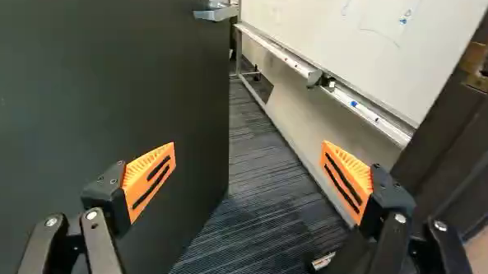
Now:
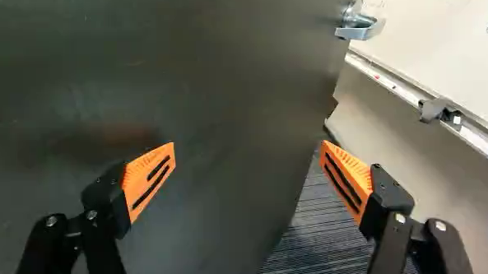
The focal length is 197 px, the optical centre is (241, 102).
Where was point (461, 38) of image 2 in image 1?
[328, 21]
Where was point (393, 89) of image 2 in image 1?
[295, 67]
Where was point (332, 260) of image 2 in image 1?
[261, 215]
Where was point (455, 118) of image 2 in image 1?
[331, 82]
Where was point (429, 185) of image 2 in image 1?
[331, 142]
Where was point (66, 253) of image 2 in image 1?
on the gripper
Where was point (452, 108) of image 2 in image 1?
[328, 75]
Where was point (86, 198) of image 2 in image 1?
on the gripper
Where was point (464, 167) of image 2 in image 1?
[348, 122]
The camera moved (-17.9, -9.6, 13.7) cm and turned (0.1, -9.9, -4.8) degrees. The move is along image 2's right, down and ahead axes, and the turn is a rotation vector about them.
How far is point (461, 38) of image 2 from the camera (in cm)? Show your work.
Match in image 1: (328, 21)
Lens distortion: too large to triangulate
Estimated depth ≈ 61.6 cm
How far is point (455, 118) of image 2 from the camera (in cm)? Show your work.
Match in image 1: (331, 82)
Lens distortion: too large to triangulate
Estimated depth ≈ 63.5 cm
